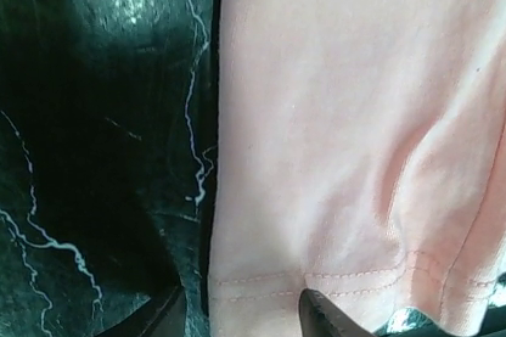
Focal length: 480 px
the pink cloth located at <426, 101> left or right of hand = right
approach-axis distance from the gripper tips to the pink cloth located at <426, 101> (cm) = 4.0
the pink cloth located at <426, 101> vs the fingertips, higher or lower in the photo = higher
